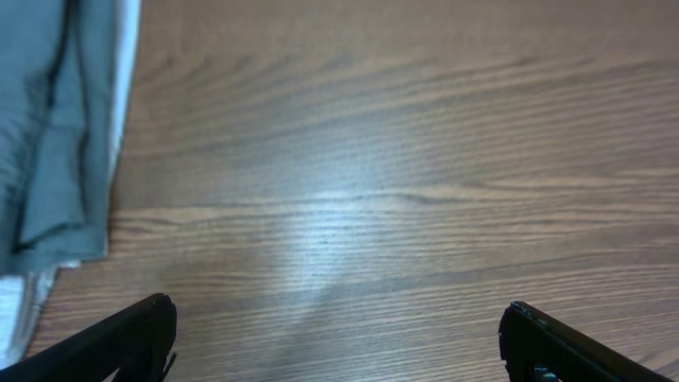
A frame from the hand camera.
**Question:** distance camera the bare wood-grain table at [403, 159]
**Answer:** 29.0 centimeters

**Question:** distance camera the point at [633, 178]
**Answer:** 33.1 centimeters

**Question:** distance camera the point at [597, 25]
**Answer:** 35.7 centimeters

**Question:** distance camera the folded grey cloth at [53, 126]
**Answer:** 19.4 centimeters

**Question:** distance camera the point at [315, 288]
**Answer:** 25.9 centimeters

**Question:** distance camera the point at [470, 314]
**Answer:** 27.7 centimeters

